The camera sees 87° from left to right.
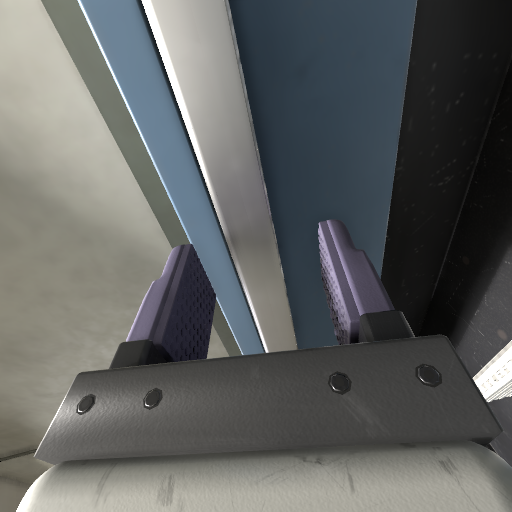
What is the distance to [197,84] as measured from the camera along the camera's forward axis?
88mm

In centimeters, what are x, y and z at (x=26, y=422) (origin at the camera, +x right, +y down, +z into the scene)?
(-99.3, 72.1, 115.9)

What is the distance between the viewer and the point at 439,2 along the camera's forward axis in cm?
14.9

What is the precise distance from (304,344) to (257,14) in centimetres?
24.0

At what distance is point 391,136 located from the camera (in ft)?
0.472

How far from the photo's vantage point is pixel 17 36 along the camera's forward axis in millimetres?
429

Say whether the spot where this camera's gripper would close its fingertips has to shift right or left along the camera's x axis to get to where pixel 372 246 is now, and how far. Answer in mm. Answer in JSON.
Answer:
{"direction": "right", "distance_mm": 81}

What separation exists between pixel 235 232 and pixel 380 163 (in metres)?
0.095

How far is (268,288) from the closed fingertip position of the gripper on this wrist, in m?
0.026

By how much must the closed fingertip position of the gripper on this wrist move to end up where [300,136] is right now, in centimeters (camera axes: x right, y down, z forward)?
(2.0, -6.4, 0.5)

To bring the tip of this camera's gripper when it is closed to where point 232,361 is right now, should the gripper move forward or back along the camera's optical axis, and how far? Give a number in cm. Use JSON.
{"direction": "back", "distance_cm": 6.5}

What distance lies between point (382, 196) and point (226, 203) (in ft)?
0.347

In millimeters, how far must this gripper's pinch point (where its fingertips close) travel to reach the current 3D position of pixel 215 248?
50

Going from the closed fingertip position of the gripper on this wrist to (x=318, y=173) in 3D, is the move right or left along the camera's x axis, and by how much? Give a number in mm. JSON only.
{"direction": "right", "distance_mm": 32}

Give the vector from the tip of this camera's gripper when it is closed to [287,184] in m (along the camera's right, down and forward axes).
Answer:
(0.015, -0.044, 0.020)

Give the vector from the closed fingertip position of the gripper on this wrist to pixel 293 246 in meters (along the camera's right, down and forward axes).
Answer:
(0.023, -0.010, 0.049)

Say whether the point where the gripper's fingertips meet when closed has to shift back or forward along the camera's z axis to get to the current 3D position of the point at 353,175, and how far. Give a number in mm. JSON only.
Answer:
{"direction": "forward", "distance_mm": 23}

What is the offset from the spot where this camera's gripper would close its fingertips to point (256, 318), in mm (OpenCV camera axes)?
(-2, 36, 37)

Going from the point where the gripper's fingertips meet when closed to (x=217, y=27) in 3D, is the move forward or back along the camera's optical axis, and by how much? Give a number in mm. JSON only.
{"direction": "back", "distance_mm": 52}

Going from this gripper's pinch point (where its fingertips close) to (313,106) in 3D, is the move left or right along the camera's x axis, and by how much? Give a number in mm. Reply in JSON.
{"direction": "right", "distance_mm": 25}
